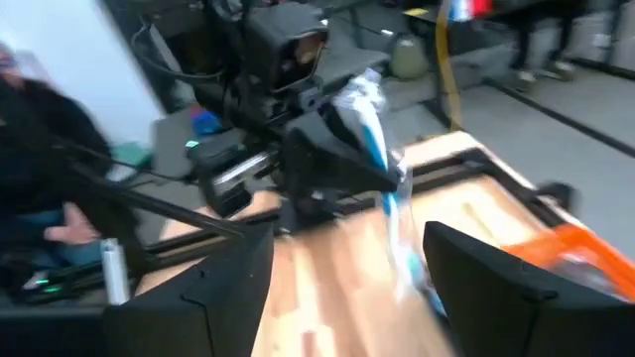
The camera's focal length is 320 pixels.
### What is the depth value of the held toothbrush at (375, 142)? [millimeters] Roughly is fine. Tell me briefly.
The distance from the camera to the held toothbrush at (375, 142) is 213 millimeters.

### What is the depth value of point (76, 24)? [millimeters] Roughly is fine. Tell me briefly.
The distance from the camera to point (76, 24) is 2884 millimeters.

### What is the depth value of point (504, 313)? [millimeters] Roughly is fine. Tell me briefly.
The distance from the camera to point (504, 313) is 67 millimeters.

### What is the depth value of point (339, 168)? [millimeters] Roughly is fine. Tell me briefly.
The distance from the camera to point (339, 168) is 217 millimeters.

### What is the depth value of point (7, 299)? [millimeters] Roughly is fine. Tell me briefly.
The distance from the camera to point (7, 299) is 636 millimeters.

